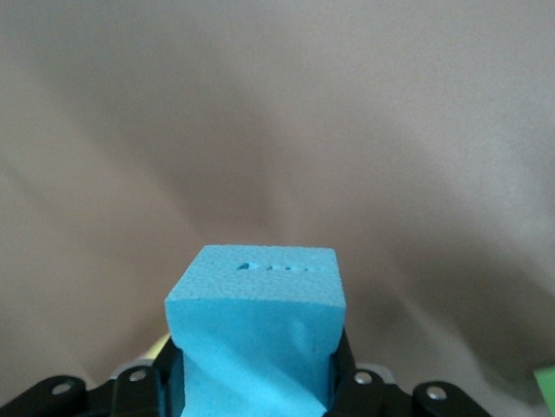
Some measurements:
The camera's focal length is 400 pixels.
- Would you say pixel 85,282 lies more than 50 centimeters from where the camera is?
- No.
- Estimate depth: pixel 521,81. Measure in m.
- Looks like 0.244 meters.
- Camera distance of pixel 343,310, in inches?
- It's about 5.0 inches away.
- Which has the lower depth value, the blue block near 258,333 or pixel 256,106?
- Going with the blue block near 258,333.
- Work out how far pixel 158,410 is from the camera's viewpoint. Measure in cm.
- Depth: 9.7 centimeters.
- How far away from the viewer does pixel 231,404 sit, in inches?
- 5.3 inches, roughly.
